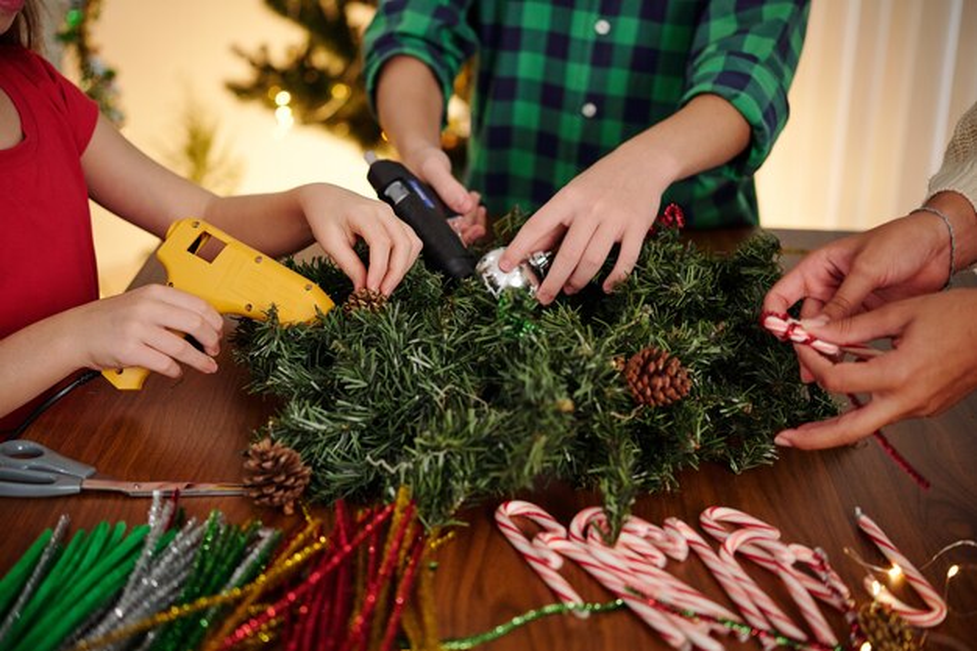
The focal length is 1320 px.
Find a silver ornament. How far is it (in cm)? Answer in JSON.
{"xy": [515, 277], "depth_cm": 102.7}
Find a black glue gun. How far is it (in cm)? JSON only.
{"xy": [422, 216], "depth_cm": 109.2}
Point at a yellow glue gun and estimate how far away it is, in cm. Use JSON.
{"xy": [228, 283], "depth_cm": 103.4}
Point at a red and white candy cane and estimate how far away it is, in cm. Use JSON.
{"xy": [642, 565], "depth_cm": 86.2}
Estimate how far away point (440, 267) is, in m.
1.079
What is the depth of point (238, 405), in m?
1.035
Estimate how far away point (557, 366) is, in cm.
90.6
